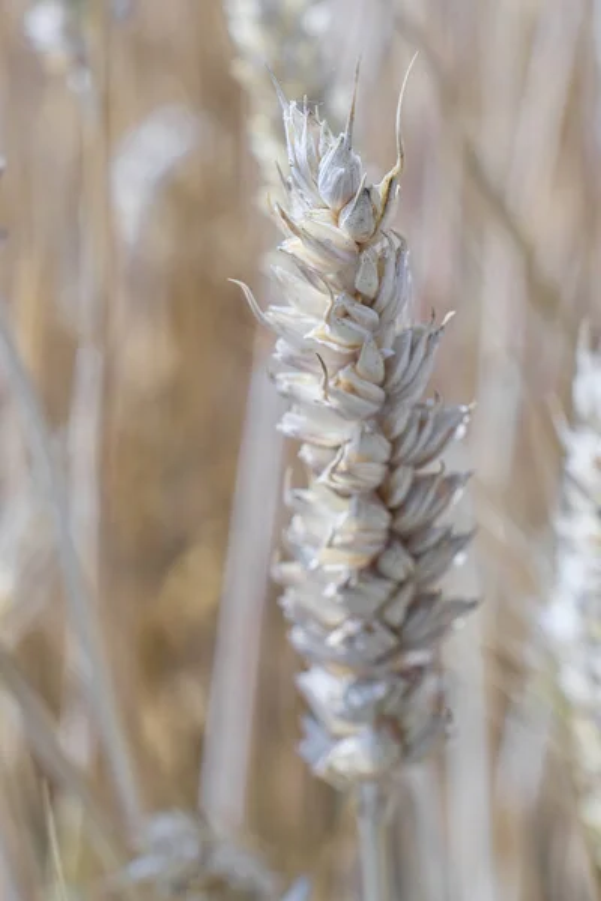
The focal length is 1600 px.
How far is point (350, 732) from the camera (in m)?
0.208
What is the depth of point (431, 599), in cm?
19.9
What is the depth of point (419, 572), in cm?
19.4
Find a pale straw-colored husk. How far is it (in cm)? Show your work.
Location: (358, 461)
Endpoints: (352, 107), (382, 774)
Apparent size = √((382 − 352)² + (774 − 107)²) = 668 px
True size ≈ 7.8 cm
Distance from the camera = focal length × true size / apparent size = 1600 × 7.8 / 668 = 18.7 cm
